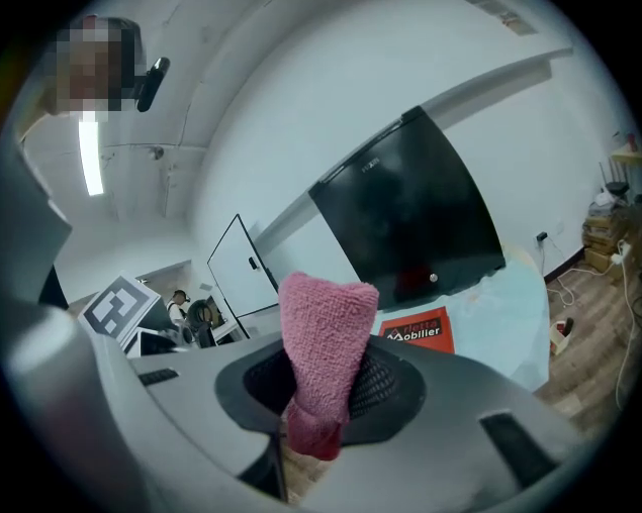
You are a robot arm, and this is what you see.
I'd like to know the distance between the surface at column 271, row 160 and the surface at column 286, row 118.
Answer: around 34.8 centimeters
Can you estimate how far the surface at column 397, row 245 is from the surface at column 449, row 333?
Answer: around 23.9 centimeters
Compare the surface at column 289, row 173 with the surface at column 449, row 333: which one is closer to the camera?
Answer: the surface at column 449, row 333
